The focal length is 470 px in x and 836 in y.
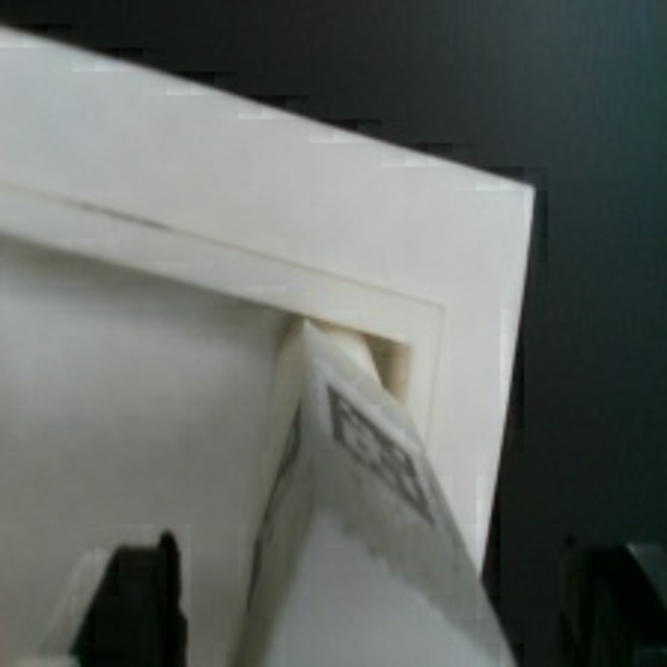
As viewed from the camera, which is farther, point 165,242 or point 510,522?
point 510,522

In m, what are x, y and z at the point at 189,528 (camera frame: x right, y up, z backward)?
(-0.047, -0.035, -0.147)

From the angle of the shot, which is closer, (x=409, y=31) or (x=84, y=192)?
(x=84, y=192)

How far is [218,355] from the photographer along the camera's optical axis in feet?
0.463

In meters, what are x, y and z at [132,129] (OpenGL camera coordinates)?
(-0.047, 0.025, -0.107)

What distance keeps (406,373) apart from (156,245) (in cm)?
6.3

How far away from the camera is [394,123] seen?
0.141 metres

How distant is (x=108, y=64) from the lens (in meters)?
0.105

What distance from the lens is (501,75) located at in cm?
14.2

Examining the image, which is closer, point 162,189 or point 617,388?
point 162,189

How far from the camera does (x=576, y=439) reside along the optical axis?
0.524 ft

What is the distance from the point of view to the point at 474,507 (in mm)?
126

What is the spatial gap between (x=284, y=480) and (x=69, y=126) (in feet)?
0.231

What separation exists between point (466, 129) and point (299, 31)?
52 millimetres

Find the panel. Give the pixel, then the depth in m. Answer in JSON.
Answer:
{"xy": [180, 329], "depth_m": 0.139}

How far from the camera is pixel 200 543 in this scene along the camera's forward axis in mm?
148

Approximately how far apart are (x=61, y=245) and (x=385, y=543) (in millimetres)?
89

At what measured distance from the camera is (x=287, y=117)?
11.0 cm
